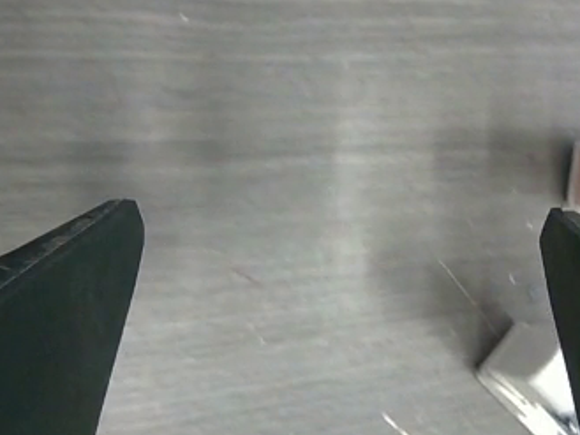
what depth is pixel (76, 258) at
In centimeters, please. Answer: 11.9 centimeters
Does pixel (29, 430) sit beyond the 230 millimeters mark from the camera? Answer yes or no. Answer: No
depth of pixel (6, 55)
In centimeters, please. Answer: 20.7 centimeters
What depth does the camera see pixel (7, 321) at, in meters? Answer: 0.097 meters
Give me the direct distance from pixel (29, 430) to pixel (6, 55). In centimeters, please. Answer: 13.6 centimeters
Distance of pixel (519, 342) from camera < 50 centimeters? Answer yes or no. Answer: Yes
